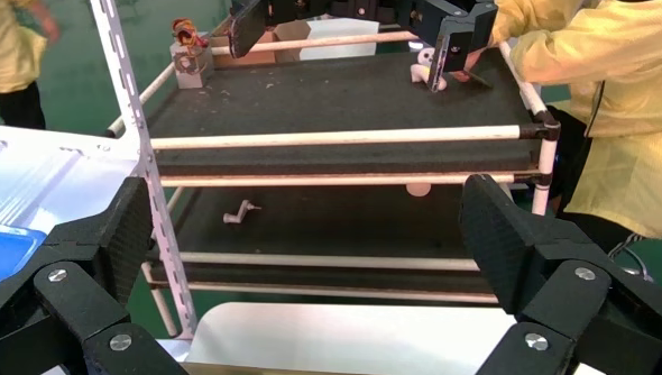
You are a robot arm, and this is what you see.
(1) how about the spot at pixel (310, 53), is it farther than 80 cm from the camera
(A) No (B) Yes
Solution: (B)
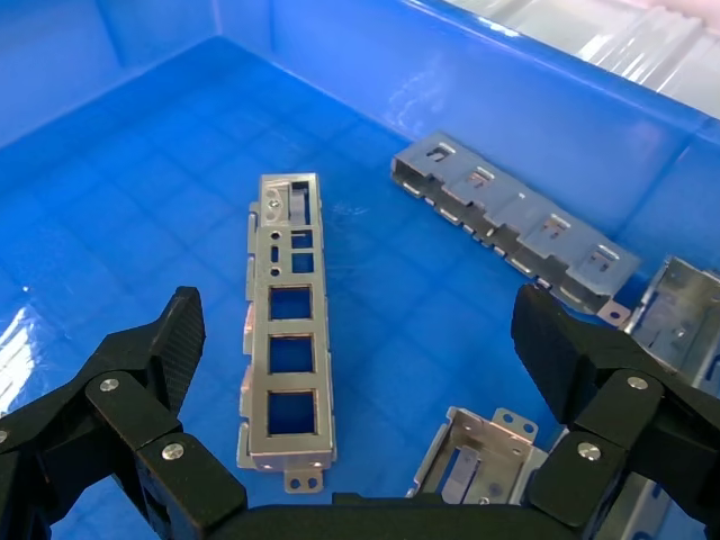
(2) how about the spot at pixel (246, 74), is it farther than 60 cm from the camera
(A) Yes (B) No
Solution: (B)
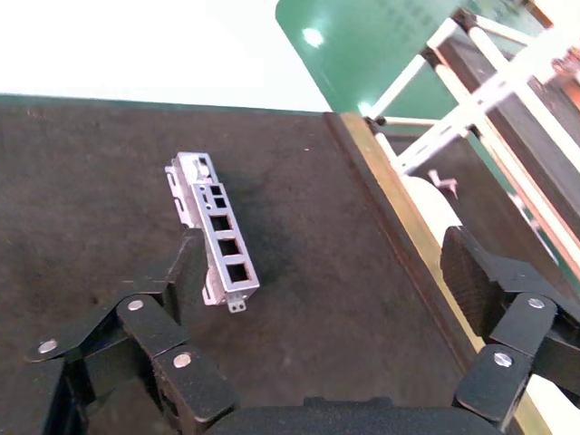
(3) how about the spot at pixel (469, 80), is it farther than 60 cm from the camera
(A) No (B) Yes
Solution: (B)
